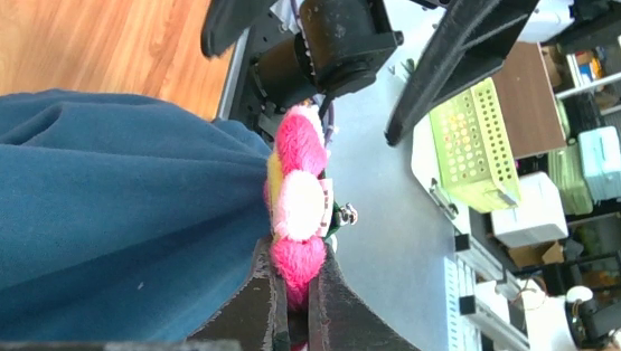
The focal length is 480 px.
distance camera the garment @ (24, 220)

5.4 inches.

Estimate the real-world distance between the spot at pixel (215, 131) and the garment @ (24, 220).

3.1 inches.

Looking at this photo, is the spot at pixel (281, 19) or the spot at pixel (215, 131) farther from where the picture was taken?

The spot at pixel (281, 19).

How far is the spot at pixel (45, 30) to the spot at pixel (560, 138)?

134.8 inches.

